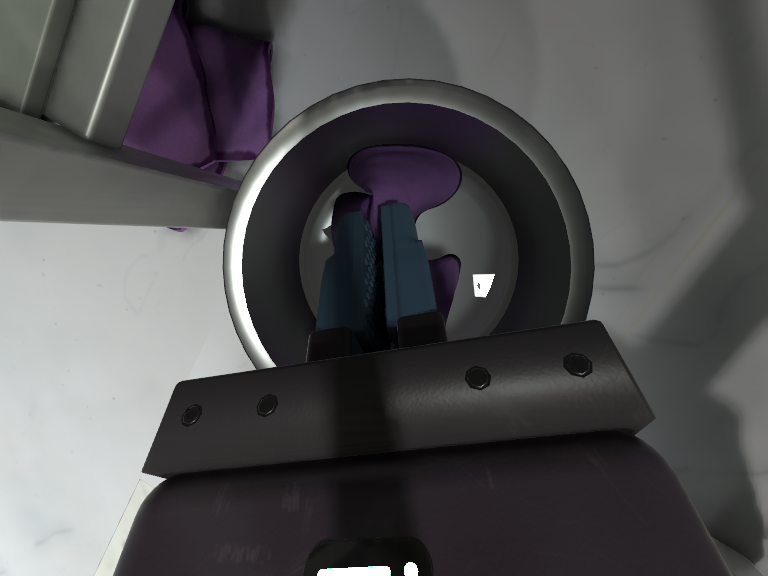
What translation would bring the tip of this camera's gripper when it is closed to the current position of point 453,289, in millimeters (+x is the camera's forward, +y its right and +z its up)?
(63, 42, -18)

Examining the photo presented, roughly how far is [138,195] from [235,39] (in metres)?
0.187

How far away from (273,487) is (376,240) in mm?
86

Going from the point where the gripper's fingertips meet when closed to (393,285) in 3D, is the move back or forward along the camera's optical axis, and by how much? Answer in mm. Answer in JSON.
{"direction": "back", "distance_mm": 40}

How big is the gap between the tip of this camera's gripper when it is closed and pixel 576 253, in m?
0.093

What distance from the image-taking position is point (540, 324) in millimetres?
178

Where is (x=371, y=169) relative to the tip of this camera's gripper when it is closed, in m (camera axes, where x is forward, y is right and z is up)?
(0.016, -0.006, 0.037)

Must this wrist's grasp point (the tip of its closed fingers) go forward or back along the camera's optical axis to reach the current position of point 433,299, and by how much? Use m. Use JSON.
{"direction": "back", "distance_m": 0.047}

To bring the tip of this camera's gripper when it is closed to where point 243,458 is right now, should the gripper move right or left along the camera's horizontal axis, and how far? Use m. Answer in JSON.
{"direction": "left", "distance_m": 0.027}

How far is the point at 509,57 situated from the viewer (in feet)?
0.756

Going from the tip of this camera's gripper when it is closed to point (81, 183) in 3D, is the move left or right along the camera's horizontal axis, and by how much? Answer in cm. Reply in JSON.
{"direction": "left", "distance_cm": 9.6}

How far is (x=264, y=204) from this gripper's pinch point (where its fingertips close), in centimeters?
8.4

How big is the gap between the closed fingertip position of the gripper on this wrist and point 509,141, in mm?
79

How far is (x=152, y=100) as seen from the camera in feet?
0.829

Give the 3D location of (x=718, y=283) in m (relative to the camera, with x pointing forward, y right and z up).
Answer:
(0.238, 0.246, 0.003)

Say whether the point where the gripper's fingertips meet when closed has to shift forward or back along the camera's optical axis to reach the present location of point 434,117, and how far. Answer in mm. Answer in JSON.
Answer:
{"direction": "forward", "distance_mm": 33}

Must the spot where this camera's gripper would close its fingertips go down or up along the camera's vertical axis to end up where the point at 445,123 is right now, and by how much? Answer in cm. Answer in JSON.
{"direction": "up", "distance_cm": 6.8}

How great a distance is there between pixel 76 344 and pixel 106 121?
30.3cm

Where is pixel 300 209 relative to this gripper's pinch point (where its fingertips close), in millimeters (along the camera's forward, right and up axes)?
(91, -57, 36)

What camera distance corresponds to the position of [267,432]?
2.51 inches
